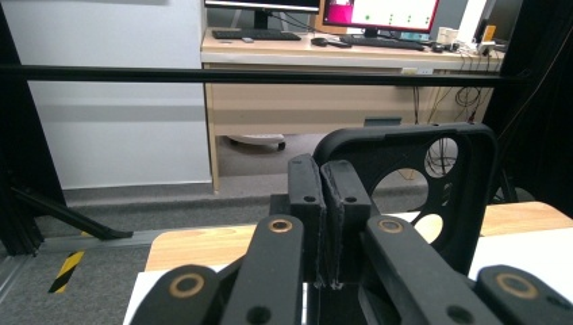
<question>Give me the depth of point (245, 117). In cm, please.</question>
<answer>143.6 cm</answer>
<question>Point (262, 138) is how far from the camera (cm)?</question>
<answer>192.6 cm</answer>
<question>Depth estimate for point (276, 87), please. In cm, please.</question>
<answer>138.8 cm</answer>
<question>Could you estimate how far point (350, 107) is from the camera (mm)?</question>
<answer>1513 mm</answer>
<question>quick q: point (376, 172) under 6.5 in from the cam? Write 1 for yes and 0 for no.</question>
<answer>1</answer>
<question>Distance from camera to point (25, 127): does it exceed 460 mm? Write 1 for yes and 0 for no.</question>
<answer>1</answer>
